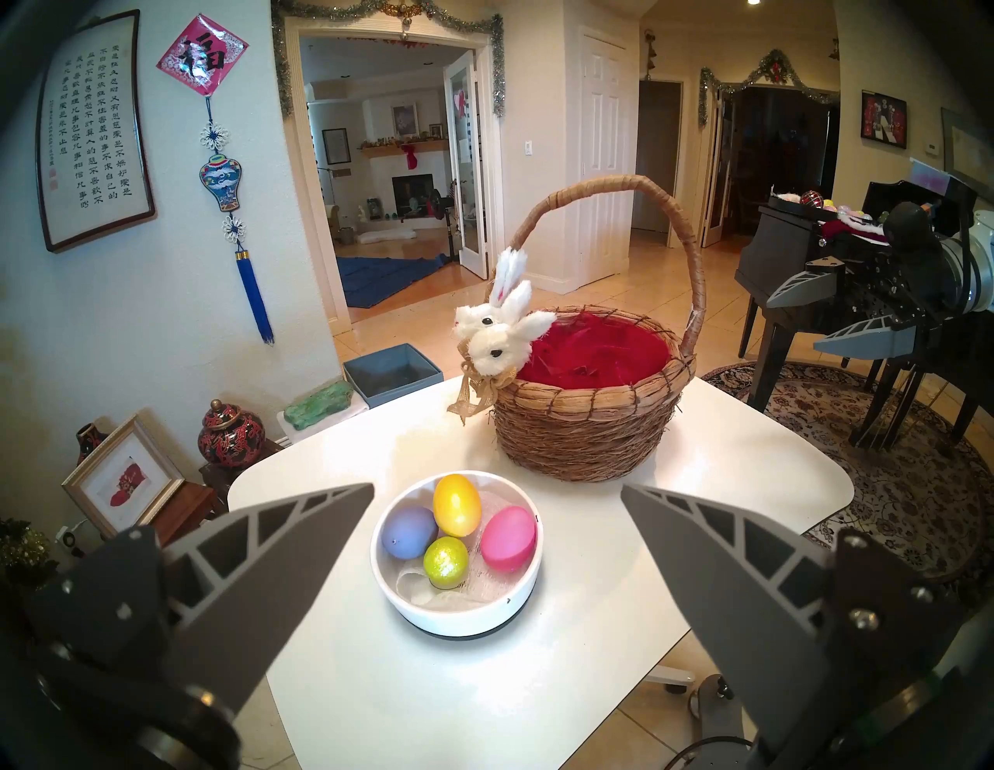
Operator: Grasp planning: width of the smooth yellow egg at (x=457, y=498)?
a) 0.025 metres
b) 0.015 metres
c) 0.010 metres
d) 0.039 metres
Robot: d
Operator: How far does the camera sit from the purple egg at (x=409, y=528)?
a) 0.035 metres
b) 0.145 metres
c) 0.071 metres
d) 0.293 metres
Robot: d
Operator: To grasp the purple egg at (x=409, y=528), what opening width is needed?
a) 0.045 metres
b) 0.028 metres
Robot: a
